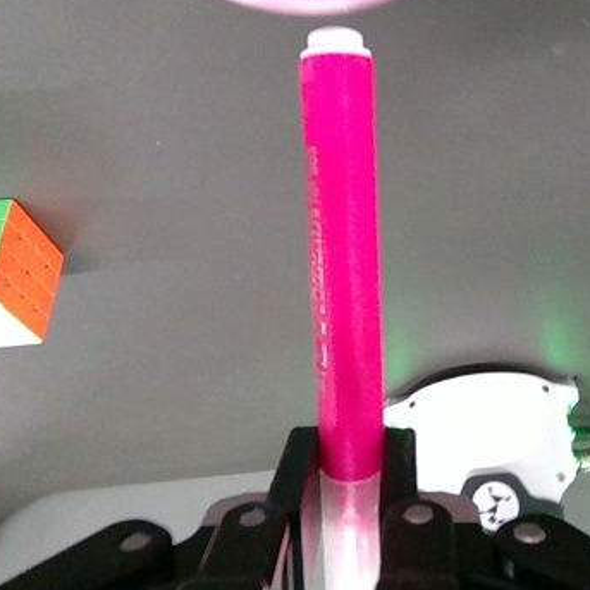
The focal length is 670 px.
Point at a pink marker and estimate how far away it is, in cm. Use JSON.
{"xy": [334, 64], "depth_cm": 12.6}
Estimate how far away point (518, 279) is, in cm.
47.0
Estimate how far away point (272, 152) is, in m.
0.345
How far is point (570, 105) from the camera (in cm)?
33.1
